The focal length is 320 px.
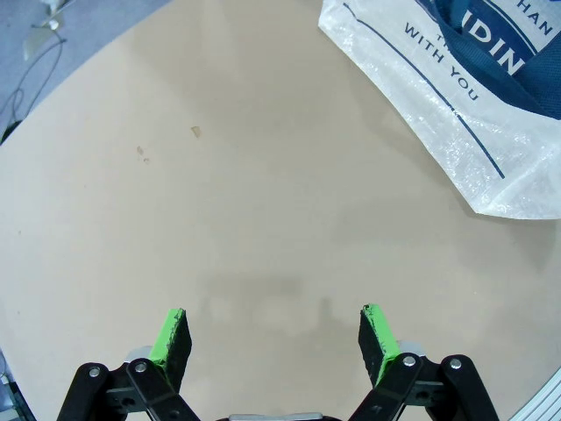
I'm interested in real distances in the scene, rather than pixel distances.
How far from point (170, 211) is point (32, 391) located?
299 millimetres

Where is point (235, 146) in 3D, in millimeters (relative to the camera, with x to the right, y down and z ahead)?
(-39, -60, 272)

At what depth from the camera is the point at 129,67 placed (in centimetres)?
30.4

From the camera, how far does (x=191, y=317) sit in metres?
0.25

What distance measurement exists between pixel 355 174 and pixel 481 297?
0.501ft

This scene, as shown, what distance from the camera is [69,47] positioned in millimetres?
1493

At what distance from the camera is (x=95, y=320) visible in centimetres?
26.1

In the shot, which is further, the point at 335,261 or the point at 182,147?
the point at 182,147

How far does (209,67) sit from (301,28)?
0.338ft

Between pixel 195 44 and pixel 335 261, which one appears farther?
pixel 195 44

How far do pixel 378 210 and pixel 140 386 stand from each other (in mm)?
215

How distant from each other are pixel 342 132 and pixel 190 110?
14.3 centimetres

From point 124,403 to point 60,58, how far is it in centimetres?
220.5

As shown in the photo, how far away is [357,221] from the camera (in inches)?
9.78

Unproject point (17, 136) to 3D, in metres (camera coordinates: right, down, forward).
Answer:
(-0.356, -0.106, 0.313)

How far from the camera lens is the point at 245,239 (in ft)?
0.84

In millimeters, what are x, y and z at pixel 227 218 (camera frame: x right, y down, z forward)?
(-44, 3, 262)

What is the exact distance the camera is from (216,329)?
247 millimetres

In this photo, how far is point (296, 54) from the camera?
11.04 inches

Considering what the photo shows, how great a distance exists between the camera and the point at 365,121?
26.1 cm

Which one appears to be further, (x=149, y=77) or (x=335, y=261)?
(x=149, y=77)
